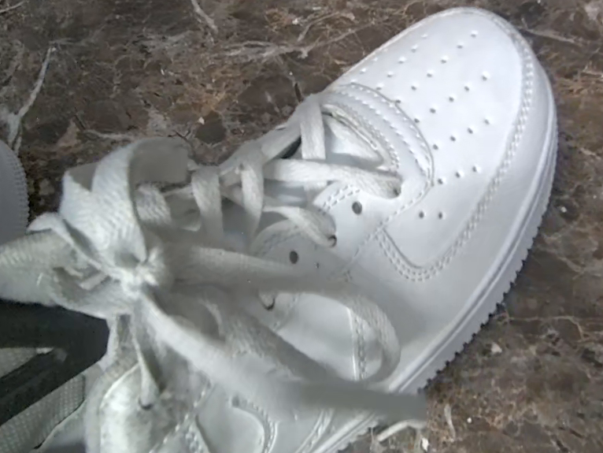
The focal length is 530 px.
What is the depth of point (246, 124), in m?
0.271
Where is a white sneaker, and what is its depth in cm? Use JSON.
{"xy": [290, 281], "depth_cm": 15.8}
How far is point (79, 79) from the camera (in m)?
0.305
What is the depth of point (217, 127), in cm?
27.4
